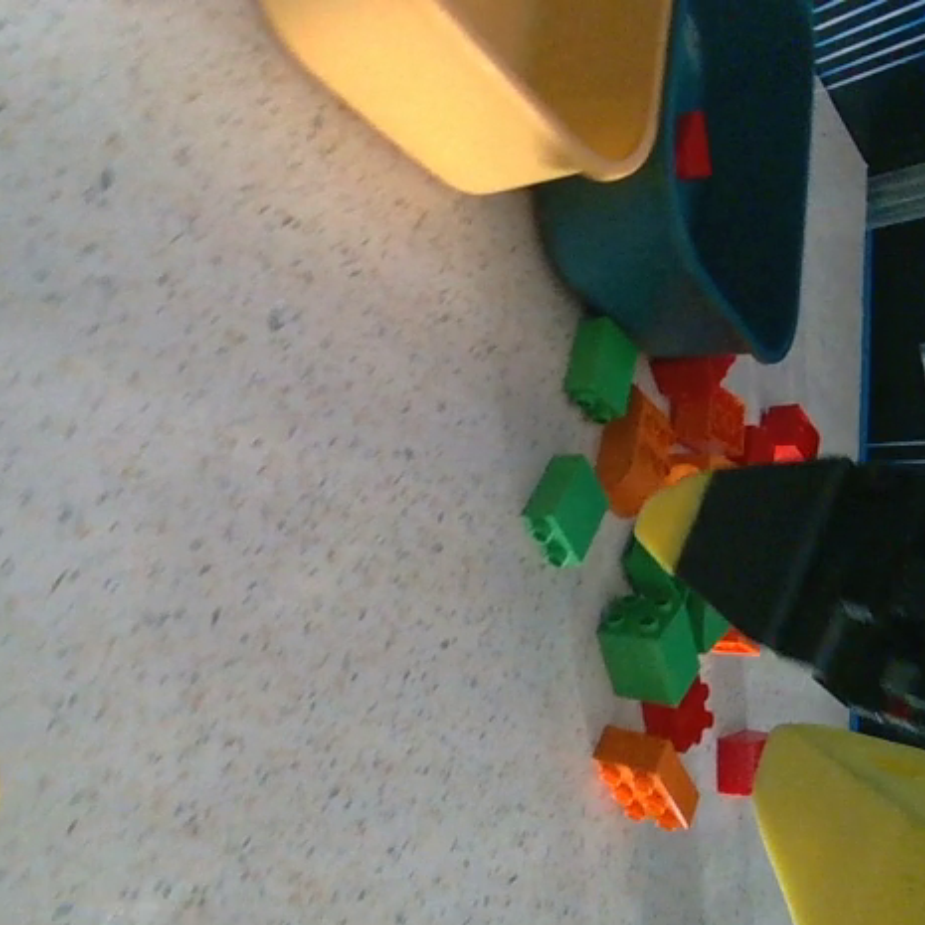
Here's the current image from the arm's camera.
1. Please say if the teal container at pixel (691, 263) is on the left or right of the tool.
right
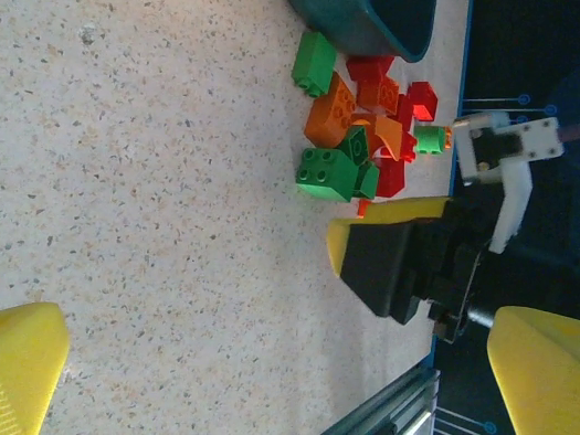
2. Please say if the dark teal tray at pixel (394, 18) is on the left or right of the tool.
right
